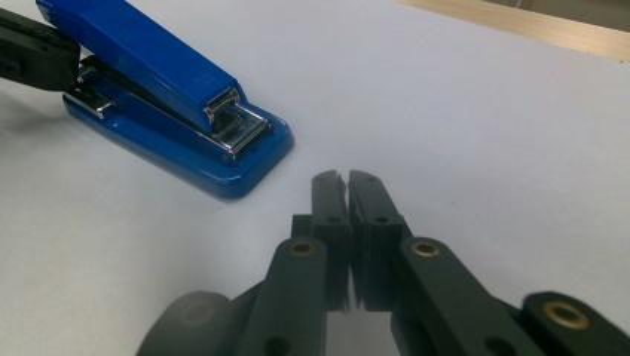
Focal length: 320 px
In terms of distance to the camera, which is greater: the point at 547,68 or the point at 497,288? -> The point at 547,68
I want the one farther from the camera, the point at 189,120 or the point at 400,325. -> The point at 189,120
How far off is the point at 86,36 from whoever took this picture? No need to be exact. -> 0.14 m
